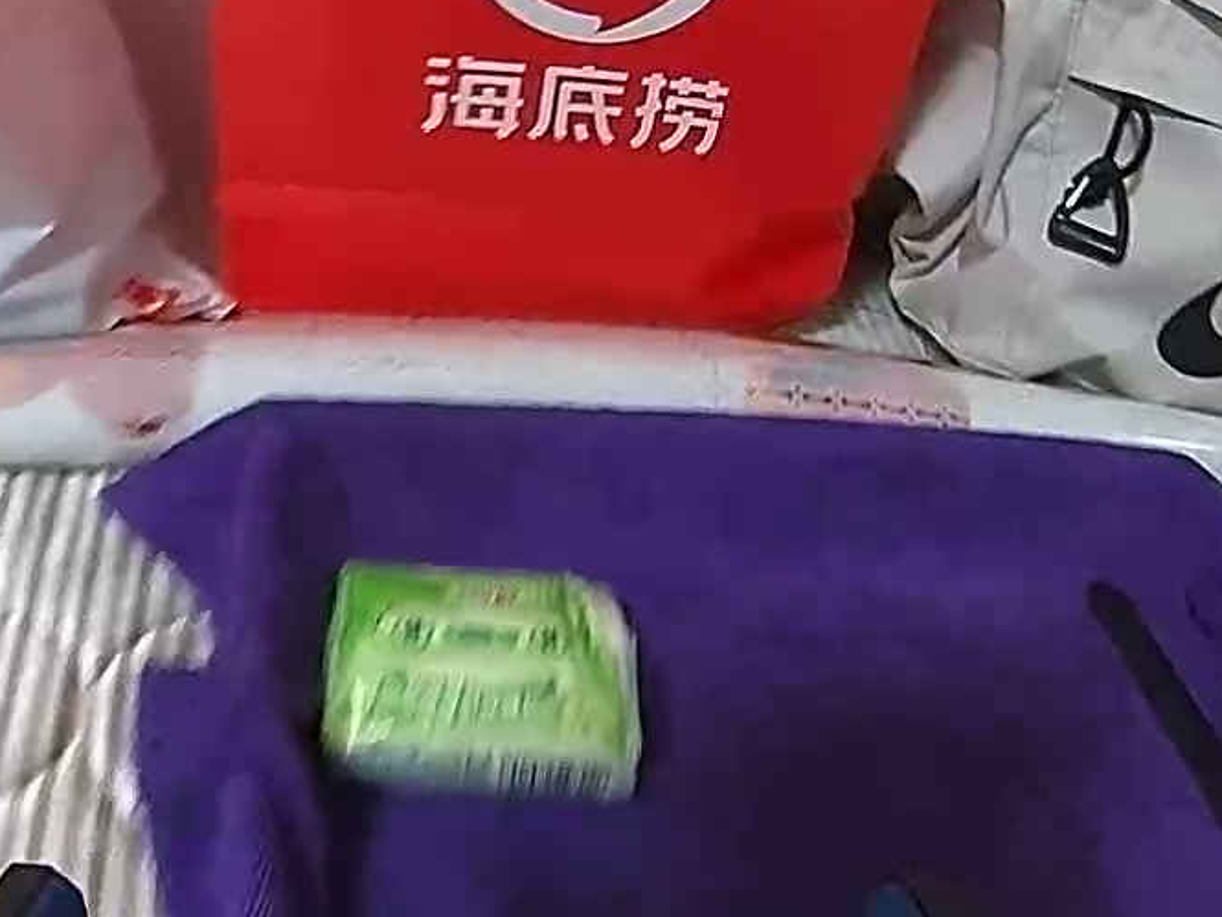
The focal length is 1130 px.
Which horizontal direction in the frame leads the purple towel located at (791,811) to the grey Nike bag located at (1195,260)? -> right
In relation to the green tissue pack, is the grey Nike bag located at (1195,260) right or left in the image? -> right
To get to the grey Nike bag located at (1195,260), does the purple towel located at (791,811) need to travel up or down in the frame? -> up
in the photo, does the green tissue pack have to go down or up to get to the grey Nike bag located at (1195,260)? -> up
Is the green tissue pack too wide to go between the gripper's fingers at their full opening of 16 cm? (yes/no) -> no
